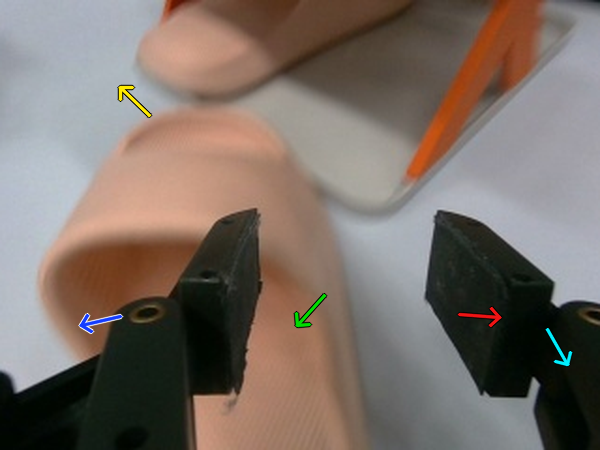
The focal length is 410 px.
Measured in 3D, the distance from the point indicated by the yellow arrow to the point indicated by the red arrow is 31.6 cm.
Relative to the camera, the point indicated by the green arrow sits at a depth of 17.2 cm.
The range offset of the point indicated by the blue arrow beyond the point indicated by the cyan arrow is 9.4 cm.
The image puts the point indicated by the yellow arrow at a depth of 30.9 cm.
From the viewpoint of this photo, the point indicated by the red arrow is 7.1 cm away.
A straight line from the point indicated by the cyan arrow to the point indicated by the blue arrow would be 15.6 cm long.
